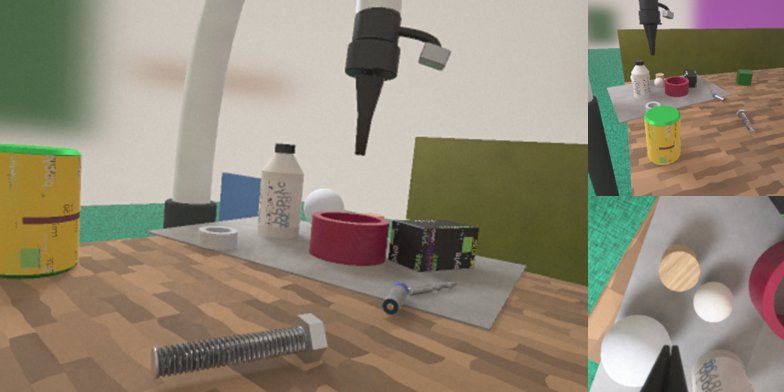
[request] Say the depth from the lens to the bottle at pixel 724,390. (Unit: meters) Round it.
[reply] 0.24
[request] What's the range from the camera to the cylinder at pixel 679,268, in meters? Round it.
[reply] 0.23
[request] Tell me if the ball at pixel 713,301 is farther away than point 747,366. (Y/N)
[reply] N
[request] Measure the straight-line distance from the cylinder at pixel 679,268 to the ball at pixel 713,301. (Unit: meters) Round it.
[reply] 0.04
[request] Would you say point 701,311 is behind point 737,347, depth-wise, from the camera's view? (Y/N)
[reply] N
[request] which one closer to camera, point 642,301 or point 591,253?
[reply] point 642,301
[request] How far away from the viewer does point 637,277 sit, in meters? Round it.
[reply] 0.27
